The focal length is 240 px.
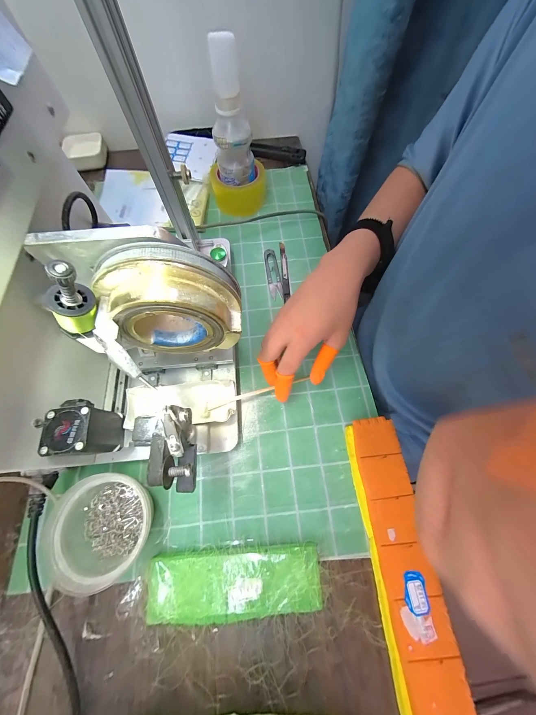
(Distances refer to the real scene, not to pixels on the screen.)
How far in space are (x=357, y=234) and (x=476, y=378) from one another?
0.204m

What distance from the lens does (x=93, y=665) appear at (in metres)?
0.237

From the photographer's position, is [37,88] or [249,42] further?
[249,42]

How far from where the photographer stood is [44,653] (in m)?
0.241

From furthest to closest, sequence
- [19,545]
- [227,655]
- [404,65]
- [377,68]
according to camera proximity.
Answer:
1. [404,65]
2. [377,68]
3. [19,545]
4. [227,655]

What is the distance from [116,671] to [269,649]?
0.153 meters

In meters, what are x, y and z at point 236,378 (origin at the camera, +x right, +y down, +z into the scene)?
(-0.043, 0.028, 0.321)

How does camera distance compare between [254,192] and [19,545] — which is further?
[254,192]

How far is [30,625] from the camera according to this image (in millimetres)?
248

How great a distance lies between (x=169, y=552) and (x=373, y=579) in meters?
0.226

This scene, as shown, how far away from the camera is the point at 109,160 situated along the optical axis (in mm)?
535

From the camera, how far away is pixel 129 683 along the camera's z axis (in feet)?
0.762

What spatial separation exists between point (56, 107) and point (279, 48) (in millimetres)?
411

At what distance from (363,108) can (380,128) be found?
114 mm

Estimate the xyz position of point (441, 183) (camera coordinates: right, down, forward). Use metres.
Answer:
(0.162, -0.162, 0.220)

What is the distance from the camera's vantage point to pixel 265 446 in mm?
310

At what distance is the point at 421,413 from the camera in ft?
1.097

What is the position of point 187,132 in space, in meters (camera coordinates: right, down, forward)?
(-0.172, -0.480, 0.506)

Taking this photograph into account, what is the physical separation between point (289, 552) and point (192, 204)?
0.563m

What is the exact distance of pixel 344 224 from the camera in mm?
650

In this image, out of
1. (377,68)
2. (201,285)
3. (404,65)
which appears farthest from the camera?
(404,65)

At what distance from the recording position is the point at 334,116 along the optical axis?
46.8 cm

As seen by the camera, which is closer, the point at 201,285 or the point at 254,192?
the point at 201,285
